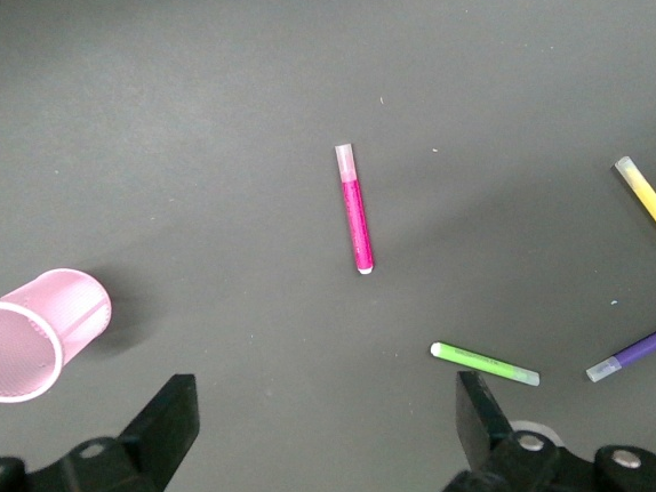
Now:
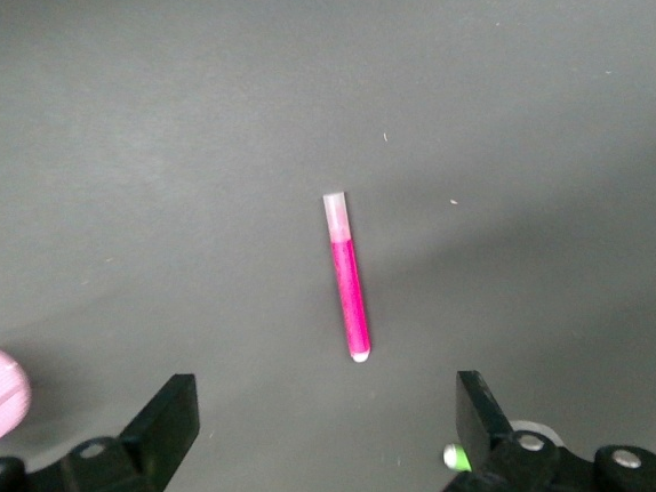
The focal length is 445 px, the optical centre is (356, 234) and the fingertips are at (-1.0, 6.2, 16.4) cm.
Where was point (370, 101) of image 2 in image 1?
[370, 72]
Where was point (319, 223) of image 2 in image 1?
[332, 168]
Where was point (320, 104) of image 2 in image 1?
[332, 76]
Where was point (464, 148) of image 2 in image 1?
[443, 109]
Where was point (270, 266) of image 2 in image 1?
[295, 202]
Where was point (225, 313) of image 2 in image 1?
[261, 240]
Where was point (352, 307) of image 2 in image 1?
[359, 233]
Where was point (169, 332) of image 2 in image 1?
[218, 257]
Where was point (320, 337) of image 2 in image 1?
[334, 257]
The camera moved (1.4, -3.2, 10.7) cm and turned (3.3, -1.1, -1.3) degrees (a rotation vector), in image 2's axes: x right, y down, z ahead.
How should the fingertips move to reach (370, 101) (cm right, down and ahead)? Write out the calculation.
In image 1: (370, 72)
Lens distortion: small, but there's too little parallax to triangulate reliably
Depth: about 32.6 cm
Right of the camera = (x - centre x) * depth / focal length = (370 - 356) * 32.6 / 445 = 1.0 cm
Down from the camera = (y - centre y) * depth / focal length = (101 - 234) * 32.6 / 445 = -9.7 cm
Offset = (right, down, depth) - fingertips = (1.0, -9.7, 32.6) - (-1.0, 6.2, 16.4) = (2.0, -15.9, 16.2) cm
Would closing now pinch that exact spot? no
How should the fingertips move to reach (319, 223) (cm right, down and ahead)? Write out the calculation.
In image 1: (332, 168)
Lens distortion: small
With the camera's turn undone = (332, 168) rotated by (-3.3, 1.1, 1.3) degrees = (342, 194)
Shift in y = 194 - 223 = -29 px
Pixels from centre = 194 - 234 = -40 px
Depth = (focal length * move down - pixels from centre * move ahead) / shift = (445 * (-3.2) - (-40) * 10.7) / (-29) = (-1424 - (-428)) / (-29) = -996 / (-29) = 34.3 cm
Right of the camera = (x - centre x) * depth / focal length = (319 - 356) * 34.3 / 445 = -2.9 cm
Down from the camera = (y - centre y) * depth / focal length = (223 - 234) * 34.3 / 445 = -0.8 cm
Offset = (right, down, depth) - fingertips = (-2.9, -0.8, 34.3) - (-1.0, 6.2, 16.4) = (-1.9, -7.0, 17.9) cm
Would closing now pinch that exact spot? no
